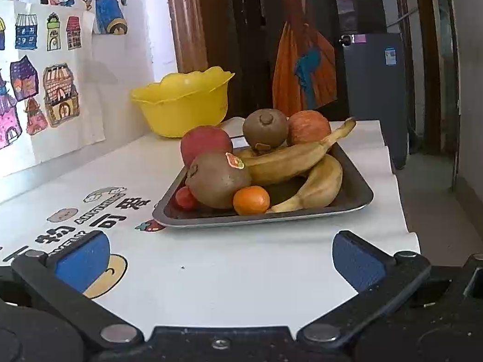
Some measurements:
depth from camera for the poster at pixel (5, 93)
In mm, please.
435 millimetres.
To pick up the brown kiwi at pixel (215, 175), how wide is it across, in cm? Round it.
About 5 centimetres.
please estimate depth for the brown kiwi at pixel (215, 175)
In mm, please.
Roughly 323 millimetres from the viewpoint.
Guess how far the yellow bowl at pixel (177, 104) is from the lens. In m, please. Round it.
0.63 metres or so.
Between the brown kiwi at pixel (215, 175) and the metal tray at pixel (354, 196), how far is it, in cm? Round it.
My estimate is 13 centimetres.
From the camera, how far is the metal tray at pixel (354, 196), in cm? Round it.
That's 30 centimetres.
